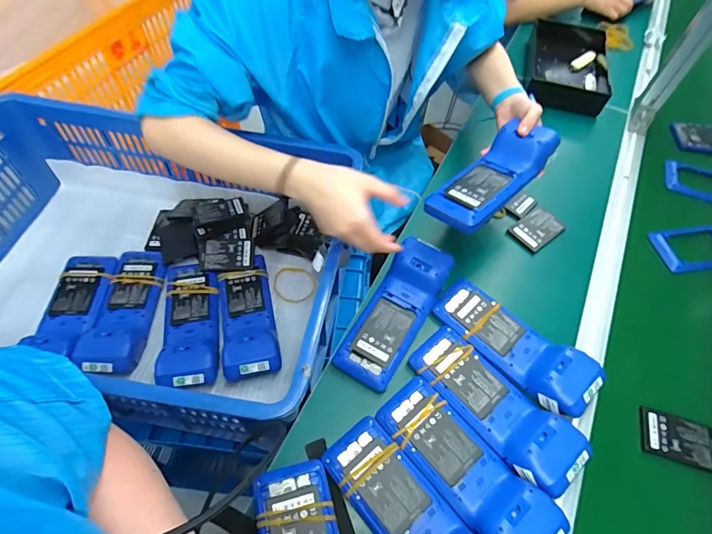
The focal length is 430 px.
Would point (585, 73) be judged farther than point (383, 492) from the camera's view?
Yes

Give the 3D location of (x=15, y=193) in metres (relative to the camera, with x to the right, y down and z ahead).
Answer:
(-0.564, -0.122, 0.706)

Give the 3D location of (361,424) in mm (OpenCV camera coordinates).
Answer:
(6, 191, 516)

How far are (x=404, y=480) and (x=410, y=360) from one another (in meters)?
0.144

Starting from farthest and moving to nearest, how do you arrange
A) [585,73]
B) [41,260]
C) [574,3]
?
1. [574,3]
2. [585,73]
3. [41,260]

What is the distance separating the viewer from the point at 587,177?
2.581ft

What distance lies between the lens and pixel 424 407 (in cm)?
52.6

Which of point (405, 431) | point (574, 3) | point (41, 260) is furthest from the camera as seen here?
point (574, 3)

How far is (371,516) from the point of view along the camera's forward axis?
46.6 centimetres

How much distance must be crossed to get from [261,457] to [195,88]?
18.96 inches

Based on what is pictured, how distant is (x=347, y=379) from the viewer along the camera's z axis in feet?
1.841

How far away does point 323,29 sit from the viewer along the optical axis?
1.751 ft

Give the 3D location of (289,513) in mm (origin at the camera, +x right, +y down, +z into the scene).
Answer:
(-71, 262, 452)

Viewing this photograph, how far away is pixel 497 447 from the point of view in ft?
1.654

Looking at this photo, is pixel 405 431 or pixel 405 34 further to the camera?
pixel 405 34

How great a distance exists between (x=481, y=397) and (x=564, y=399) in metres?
0.096

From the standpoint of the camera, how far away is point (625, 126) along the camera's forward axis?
2.817 feet

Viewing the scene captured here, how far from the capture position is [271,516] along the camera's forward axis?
45.0 centimetres

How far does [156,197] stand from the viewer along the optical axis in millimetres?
793

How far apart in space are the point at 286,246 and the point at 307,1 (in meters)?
0.375

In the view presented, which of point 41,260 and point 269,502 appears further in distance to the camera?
point 41,260

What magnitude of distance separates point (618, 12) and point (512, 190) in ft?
2.728

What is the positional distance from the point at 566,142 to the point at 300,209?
1.769 ft
